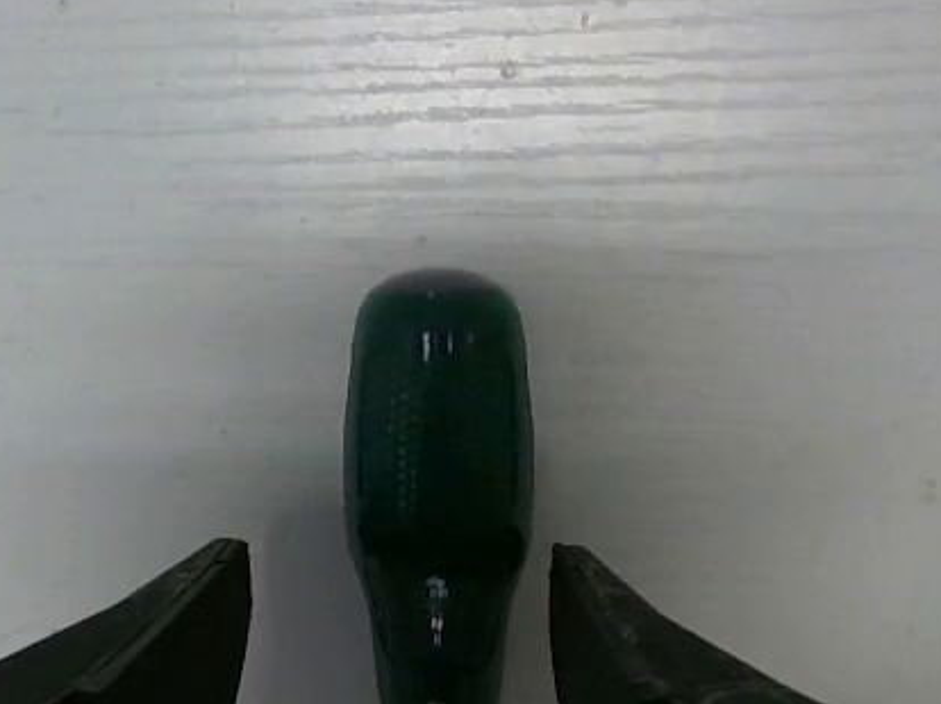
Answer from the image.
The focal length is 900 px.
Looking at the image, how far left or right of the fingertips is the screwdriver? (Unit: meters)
right by 0.007 m
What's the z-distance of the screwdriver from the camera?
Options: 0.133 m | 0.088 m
0.133 m
